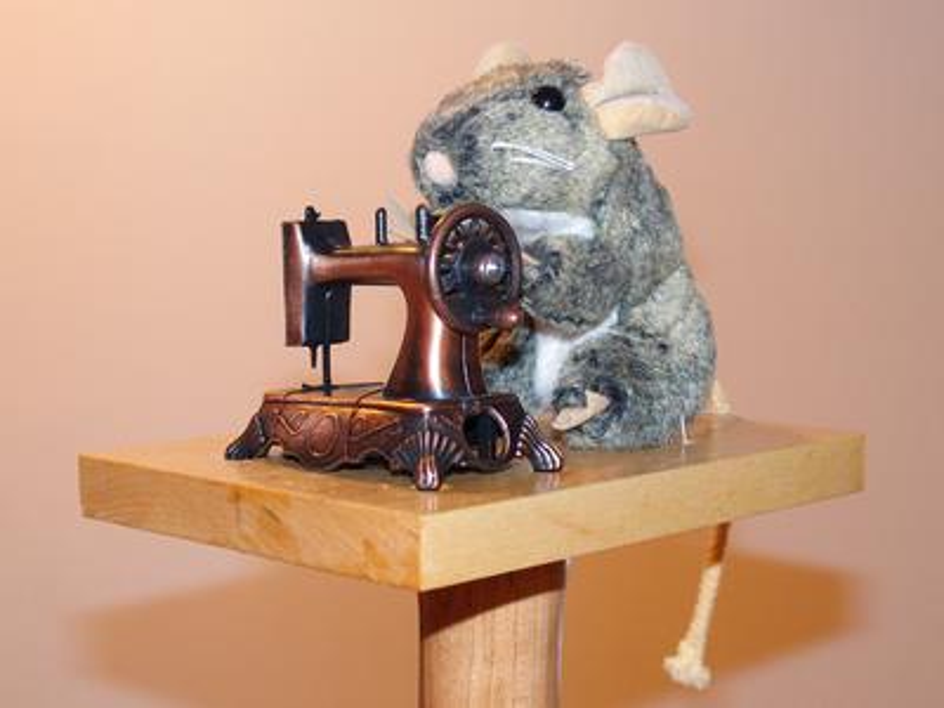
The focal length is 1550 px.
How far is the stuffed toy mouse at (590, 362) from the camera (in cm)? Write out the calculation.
Edges: (618, 44), (700, 689)
True size: about 21.6 cm
Apparent size = sqrt((700 - 618)^2 + (689 - 44)^2) = 650 px
Distance = focal length * true size / apparent size = 1550 * 21.6 / 650 = 51.5 cm
